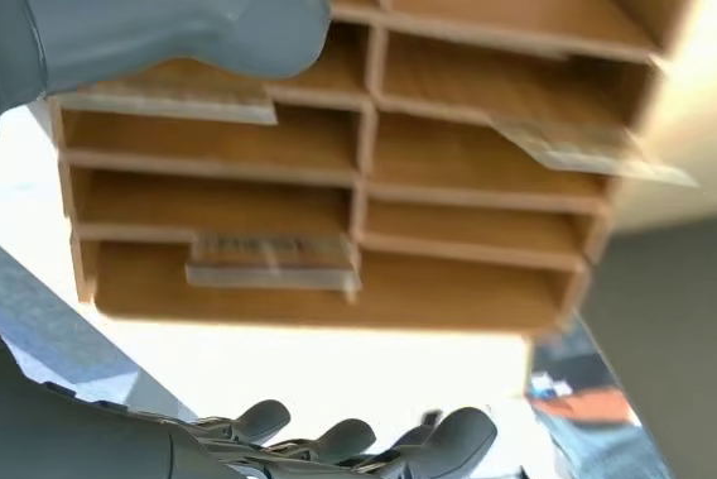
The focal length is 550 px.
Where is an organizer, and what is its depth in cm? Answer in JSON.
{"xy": [437, 154], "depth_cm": 21.7}
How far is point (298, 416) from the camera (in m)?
0.599
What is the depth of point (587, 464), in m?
0.866
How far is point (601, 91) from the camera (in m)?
0.219
